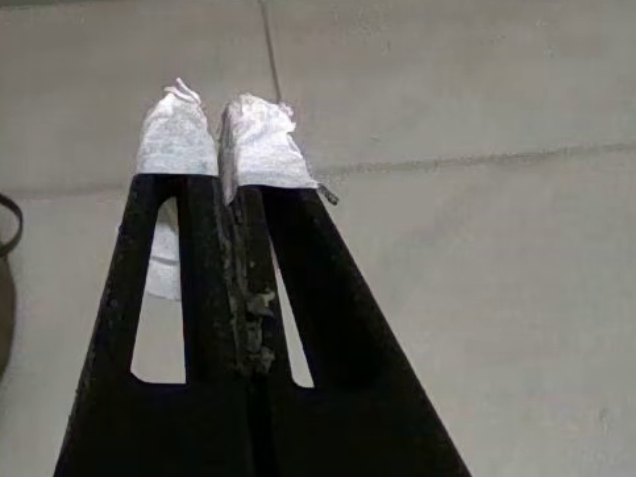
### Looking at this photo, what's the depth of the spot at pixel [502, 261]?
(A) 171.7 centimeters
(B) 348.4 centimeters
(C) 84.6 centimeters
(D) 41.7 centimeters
C

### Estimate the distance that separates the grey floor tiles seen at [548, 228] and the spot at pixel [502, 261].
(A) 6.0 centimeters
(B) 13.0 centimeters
A

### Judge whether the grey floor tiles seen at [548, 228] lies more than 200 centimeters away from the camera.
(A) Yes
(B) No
B

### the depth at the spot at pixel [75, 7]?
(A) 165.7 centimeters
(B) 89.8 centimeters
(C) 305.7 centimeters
B

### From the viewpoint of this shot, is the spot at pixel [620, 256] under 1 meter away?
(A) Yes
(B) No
A

